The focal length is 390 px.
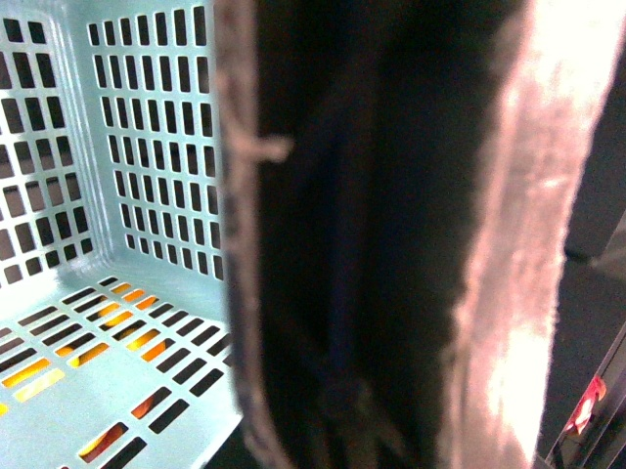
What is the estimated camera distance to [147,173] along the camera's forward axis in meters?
0.30

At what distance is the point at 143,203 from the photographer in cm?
31.3

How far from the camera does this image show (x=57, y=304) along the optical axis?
0.30 metres

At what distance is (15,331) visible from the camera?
27.1cm

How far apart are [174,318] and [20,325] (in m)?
0.11

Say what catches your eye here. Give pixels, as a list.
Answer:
- slotted basket floor [118,342]

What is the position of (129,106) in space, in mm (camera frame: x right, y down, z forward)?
(-134, -97, 284)

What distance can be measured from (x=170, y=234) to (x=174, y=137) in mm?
78

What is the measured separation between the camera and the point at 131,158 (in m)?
0.30

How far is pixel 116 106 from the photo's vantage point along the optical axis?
28.7 cm

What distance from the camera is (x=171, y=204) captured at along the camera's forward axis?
0.30m

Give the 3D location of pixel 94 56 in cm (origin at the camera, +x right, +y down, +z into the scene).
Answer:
(-15.3, -12.9, 27.2)

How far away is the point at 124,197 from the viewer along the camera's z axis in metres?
0.32
